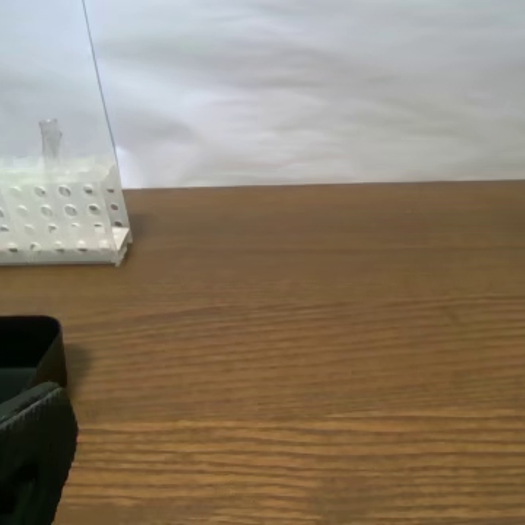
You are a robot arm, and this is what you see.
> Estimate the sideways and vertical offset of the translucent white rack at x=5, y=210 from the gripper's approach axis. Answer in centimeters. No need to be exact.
left by 28; down by 9
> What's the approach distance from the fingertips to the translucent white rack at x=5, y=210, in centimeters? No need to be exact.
34
